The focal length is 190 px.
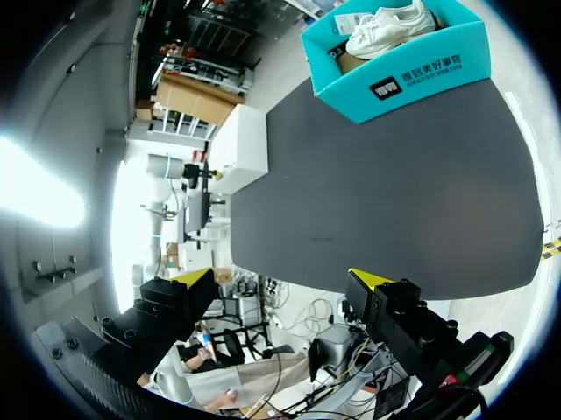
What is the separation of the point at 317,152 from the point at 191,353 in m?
3.515

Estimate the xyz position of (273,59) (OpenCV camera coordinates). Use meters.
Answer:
(-0.152, -2.449, 2.386)

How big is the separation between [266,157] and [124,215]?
463.4 cm

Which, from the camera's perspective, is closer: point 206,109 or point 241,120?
point 241,120

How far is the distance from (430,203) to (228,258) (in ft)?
10.398

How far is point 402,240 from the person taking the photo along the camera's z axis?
309 millimetres

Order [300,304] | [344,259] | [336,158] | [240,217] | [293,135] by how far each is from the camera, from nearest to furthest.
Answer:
[344,259] → [336,158] → [293,135] → [240,217] → [300,304]

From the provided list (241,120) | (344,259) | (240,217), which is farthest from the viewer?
(240,217)

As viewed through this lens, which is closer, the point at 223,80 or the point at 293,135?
the point at 293,135

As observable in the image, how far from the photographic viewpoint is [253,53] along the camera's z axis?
3.160m

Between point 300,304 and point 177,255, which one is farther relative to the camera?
point 177,255

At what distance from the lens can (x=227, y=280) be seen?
2751 millimetres

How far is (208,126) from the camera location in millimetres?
4551

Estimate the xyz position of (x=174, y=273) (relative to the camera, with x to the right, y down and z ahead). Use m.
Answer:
(-2.391, 1.495, 3.452)

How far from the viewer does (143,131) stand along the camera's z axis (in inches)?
148.44

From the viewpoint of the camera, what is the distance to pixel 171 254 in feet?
11.626

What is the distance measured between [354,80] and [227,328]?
289.6 cm

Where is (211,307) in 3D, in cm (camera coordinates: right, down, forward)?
(-87.7, 126.1, 194.8)

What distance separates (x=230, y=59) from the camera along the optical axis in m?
2.905

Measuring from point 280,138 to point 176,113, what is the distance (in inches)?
187.32

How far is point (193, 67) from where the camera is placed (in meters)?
2.232

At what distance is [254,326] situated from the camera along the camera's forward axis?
181.7 centimetres

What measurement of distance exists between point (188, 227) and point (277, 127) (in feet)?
6.951
